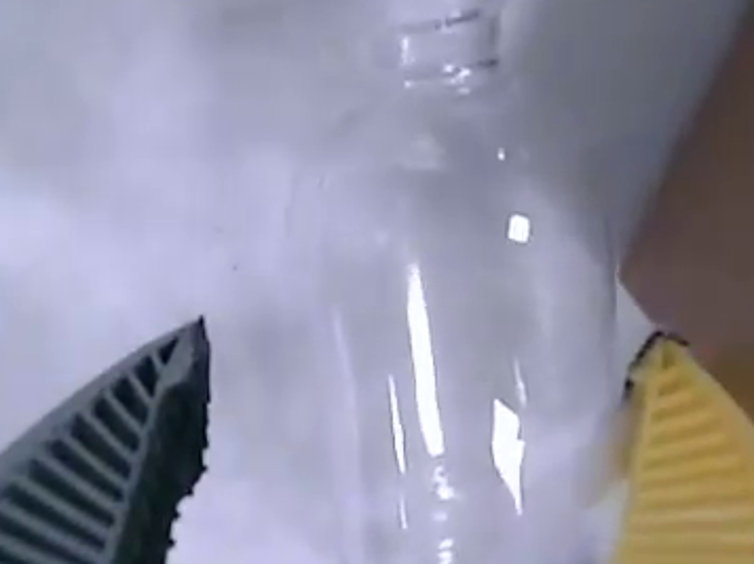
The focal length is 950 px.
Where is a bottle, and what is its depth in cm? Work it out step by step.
Pixel: (450, 231)
Endpoints: (332, 357), (610, 317)
Size in the image = √((610 - 332)² + (357 - 317)²) = 281 px
Real size ≈ 4.6 cm
Distance = focal length × real size / size in the image = 950 × 4.6 / 281 = 15.6 cm
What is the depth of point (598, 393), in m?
0.160
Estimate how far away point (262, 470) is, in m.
0.164
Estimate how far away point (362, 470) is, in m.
0.164
